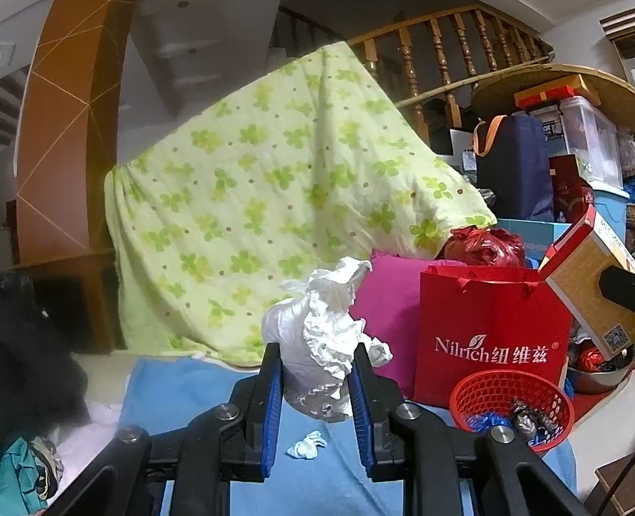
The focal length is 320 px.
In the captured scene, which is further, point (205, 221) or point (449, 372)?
point (205, 221)

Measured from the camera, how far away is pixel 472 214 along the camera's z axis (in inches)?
34.28

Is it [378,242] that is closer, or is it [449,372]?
[449,372]

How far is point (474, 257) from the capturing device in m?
0.710

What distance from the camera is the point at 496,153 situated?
2.808 feet

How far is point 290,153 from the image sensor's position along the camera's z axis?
1.288m

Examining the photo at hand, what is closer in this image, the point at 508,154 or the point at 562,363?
the point at 562,363

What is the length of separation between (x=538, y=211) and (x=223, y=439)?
105.8cm

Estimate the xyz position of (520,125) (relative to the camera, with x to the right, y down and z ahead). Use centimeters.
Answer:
(62.2, -41.1, 76.1)

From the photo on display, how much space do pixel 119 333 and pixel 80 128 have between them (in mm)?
827

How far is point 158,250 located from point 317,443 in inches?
36.24

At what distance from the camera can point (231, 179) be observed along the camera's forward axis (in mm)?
1232

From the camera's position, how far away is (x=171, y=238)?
45.23 inches

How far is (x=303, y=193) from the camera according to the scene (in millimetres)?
1293

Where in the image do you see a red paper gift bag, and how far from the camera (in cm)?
(488, 329), 53.5 cm

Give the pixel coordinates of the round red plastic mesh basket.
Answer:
(472, 389)

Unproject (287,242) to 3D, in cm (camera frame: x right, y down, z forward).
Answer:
(-12.2, -6.3, 128.0)

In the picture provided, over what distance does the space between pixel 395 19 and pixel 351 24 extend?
0.683 meters

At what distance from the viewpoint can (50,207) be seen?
854mm
